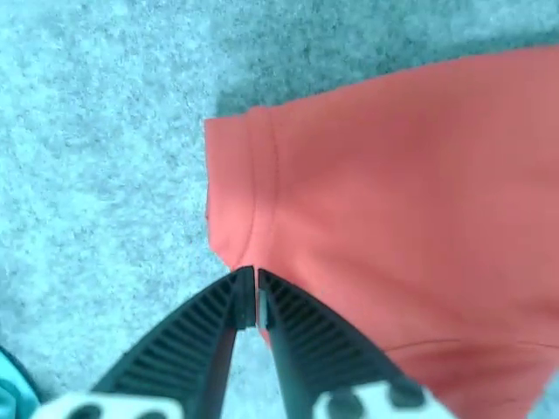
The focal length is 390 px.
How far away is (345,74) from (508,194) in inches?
3.34

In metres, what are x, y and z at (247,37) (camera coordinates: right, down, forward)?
(-0.013, -0.072, 0.164)

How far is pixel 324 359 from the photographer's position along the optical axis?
0.293ft

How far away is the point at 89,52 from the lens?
0.17m

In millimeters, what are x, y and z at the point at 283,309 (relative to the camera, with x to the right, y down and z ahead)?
(2, 28, 110)

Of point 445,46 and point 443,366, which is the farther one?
point 443,366

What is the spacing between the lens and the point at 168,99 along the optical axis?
0.17m

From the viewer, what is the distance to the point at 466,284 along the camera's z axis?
0.574 ft

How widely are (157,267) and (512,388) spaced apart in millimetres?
178

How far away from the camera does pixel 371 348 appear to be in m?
0.09

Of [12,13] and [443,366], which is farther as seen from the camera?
[443,366]

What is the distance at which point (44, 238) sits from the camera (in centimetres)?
18.9

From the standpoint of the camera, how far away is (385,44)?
0.537 feet

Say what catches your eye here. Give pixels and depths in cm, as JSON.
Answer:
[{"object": "red shirt", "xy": [393, 218], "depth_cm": 16.9}]

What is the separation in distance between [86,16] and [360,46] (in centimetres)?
11.4

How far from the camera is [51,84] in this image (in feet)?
0.56

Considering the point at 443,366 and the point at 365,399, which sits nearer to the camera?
the point at 365,399

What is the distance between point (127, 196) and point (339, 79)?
10.9cm
